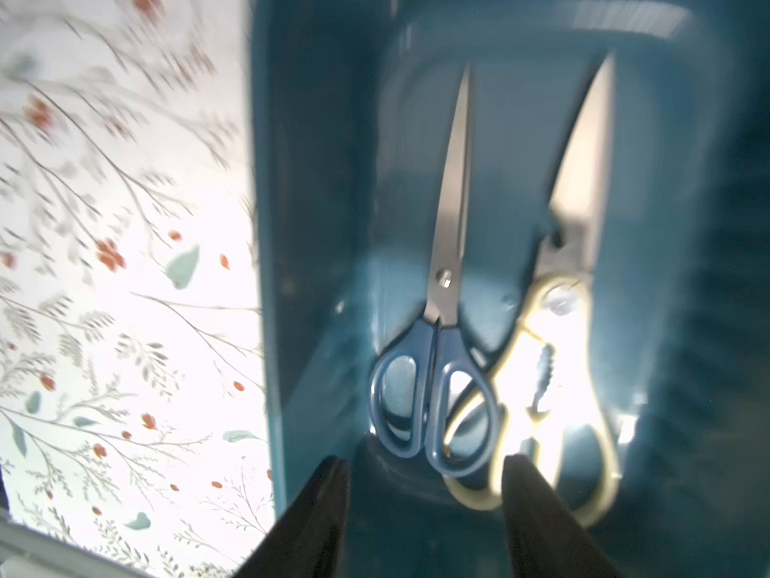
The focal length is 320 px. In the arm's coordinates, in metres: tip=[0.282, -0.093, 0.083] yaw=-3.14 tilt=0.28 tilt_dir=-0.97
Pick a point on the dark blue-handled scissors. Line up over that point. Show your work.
Dark blue-handled scissors: pixel (432, 344)
Going straight down, the gripper lands at: (441, 371)
Offset right in the image ≈ -0.005 m
Offset up in the image ≈ 0.012 m
Image right, in the arm's axes = (cos(yaw), sin(yaw)) = (cos(-3.14), sin(-3.14)) = (-1.000, -0.002)
Image up, in the arm's axes = (-sin(yaw), cos(yaw)) = (0.002, -1.000)
Move = offset right × image right + offset up × image up = -0.005 × (-1.000, -0.002) + 0.012 × (0.002, -1.000) = (0.005, -0.012) m
New position = tip + move = (0.282, -0.093) + (0.005, -0.012) = (0.287, -0.105) m
Distance to move = √(0.005² + (-0.012)²) = 0.013 m
Lined up before moving (within 0.02 m)? 0.013 < 0.02, so yes
